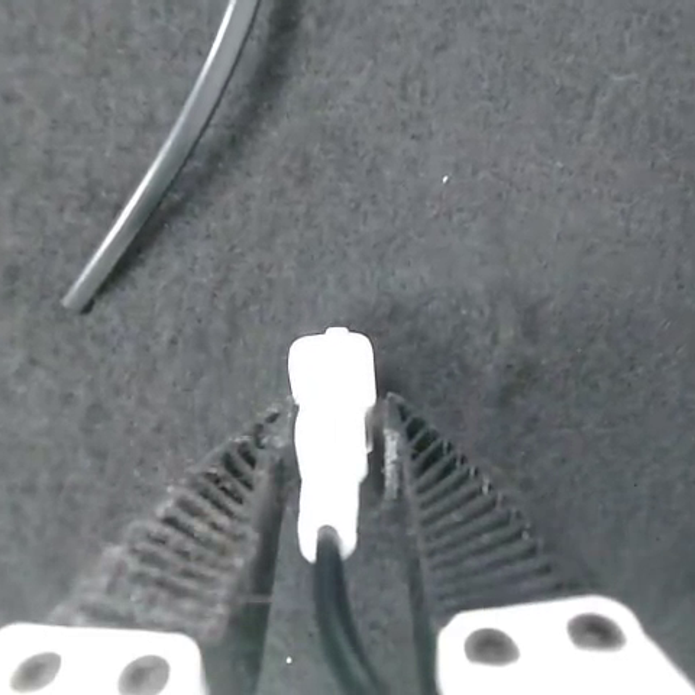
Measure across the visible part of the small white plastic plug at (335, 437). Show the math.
True size ≈ 4.1 cm
Edge pixels: (329, 329), (342, 554)
Size in pixels = √((342 - 329)² + (554 - 329)²) = 225 px
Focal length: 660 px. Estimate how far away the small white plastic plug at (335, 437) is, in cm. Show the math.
Depth = focal length · true size / size in pixels = 660 · 4.1 / 225 = 12.0 cm
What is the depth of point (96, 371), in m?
0.13
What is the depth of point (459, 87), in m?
0.12
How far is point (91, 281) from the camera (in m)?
0.12
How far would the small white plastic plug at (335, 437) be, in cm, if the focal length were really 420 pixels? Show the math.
Depth = focal length · true size / size in pixels = 420 · 4.1 / 225 = 7.7 cm
